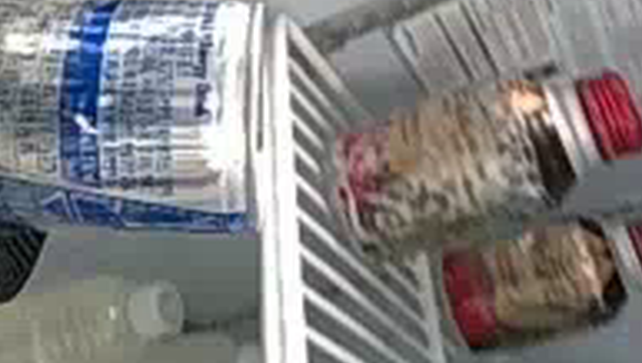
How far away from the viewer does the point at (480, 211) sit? 31.2 cm.
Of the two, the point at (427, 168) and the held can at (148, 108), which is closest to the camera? The held can at (148, 108).
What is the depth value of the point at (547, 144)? 30.1 cm.
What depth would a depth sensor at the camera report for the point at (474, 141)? 30.7 cm.
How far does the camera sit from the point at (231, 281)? 59.6 cm.
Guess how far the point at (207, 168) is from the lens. 14.9 cm.
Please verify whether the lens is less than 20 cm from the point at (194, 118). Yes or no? Yes.
